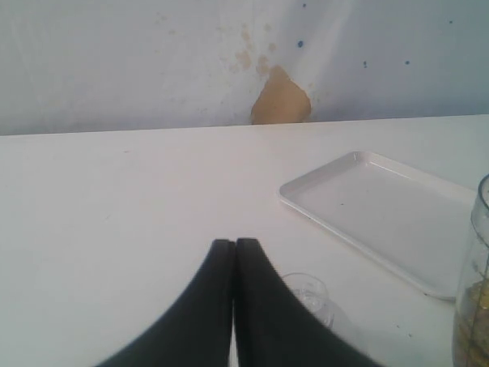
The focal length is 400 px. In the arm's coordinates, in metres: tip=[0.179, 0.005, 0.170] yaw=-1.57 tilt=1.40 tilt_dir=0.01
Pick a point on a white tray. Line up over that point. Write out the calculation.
White tray: at (405, 216)
Where the gripper would land: below the image
Gap right in the image ≈ 0.183 m
Gap up in the image ≈ 0.266 m
Image right, in the arm's axes = (cos(yaw), sin(yaw)) = (cos(-1.57), sin(-1.57)) = (0.001, -1.000)
Image up, in the arm's axes = (-sin(yaw), cos(yaw)) = (1.000, 0.001)
Move = gap right × image right + gap up × image up = 0.183 × (0.001, -1.000) + 0.266 × (1.000, 0.001) = (0.266, -0.183) m
New position = tip + move = (0.179, 0.005) + (0.266, -0.183) = (0.445, -0.178) m
Length of the move = √(0.266² + (-0.183)²) = 0.323 m
Already lined up (within 0.02 m)? 0.323 ≥ 0.02, so no
